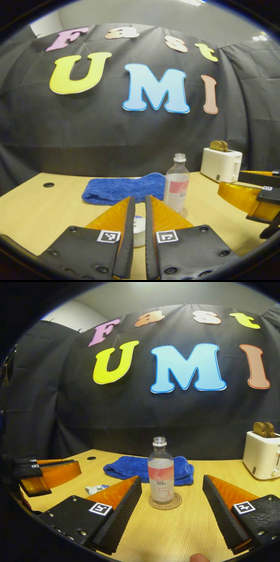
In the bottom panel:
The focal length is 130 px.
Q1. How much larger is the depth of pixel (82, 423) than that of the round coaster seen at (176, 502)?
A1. 60.8 cm

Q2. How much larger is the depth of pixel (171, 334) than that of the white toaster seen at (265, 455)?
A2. 35.1 cm

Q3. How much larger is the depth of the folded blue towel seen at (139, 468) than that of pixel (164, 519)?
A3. 24.4 cm

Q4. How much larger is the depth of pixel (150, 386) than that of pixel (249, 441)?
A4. 27.5 cm

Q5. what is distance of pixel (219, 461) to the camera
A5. 45.8 cm

